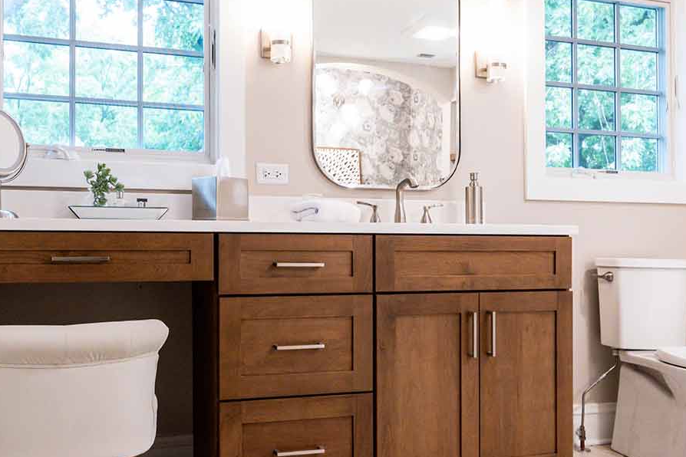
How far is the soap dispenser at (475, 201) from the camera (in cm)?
258.8
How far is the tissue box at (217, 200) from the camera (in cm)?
227.5
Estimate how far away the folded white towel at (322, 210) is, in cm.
245.9
